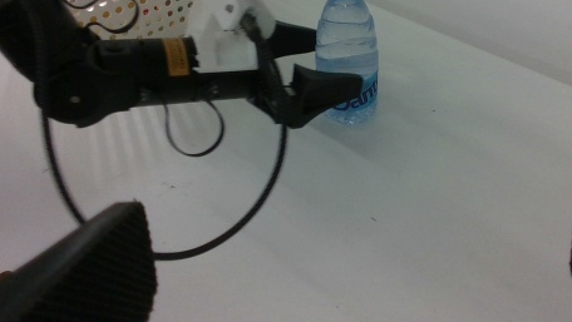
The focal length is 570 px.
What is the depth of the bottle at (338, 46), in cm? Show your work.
Physical size ≈ 6.0 cm
Edges: (316, 46), (376, 46)
Size in the image = 376 - 316 = 60 px
Depth = focal length × physical size / size in the image = 570 × 6.0 / 60 = 57.0 cm
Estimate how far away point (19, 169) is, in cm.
55.5
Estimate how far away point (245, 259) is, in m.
0.468
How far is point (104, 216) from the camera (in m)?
0.112
